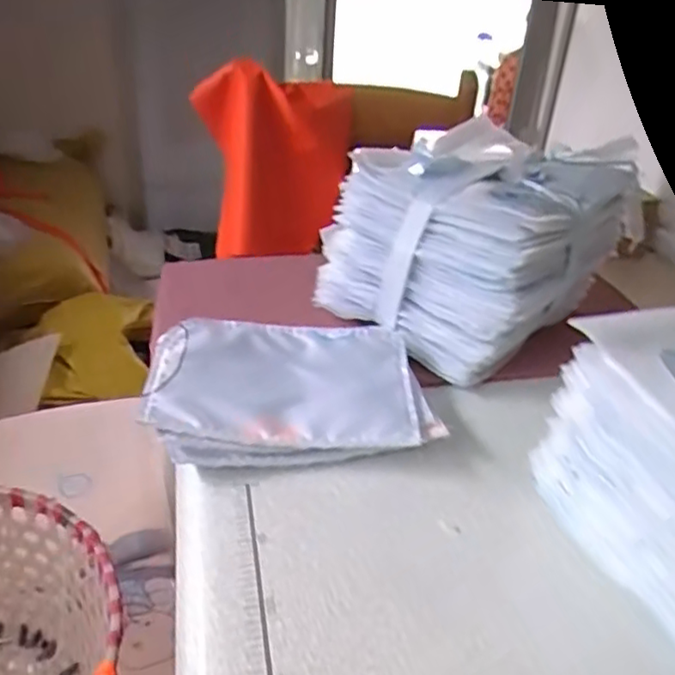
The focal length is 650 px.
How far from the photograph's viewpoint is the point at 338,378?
54.0 centimetres

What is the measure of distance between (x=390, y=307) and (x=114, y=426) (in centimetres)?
72.5

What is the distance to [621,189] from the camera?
62.9cm

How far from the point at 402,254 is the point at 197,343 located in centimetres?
19.1

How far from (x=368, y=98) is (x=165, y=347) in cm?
64.7

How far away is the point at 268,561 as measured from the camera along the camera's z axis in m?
0.419

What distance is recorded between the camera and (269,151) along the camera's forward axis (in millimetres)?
988

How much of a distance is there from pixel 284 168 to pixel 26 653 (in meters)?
0.762

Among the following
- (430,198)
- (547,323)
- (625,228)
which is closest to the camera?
(430,198)

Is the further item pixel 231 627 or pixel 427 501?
pixel 427 501

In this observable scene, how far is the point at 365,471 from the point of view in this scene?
0.479 metres

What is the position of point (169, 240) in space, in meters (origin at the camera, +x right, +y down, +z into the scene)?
(-0.584, -0.339, 2.266)

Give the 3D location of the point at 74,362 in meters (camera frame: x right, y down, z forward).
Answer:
(-0.641, 0.062, 1.586)

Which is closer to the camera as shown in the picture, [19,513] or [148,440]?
[19,513]

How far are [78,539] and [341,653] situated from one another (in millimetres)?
463

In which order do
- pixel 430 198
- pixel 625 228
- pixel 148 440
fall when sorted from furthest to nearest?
pixel 148 440 > pixel 625 228 > pixel 430 198

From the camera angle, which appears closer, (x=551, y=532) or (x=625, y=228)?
(x=551, y=532)

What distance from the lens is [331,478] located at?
18.81 inches

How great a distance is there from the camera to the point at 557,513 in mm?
459

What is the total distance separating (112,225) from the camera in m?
1.958

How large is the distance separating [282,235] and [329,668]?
3.011ft

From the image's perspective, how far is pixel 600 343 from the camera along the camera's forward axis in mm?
401

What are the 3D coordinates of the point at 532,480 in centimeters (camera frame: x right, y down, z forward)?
(14.4, 10.6, 48.3)
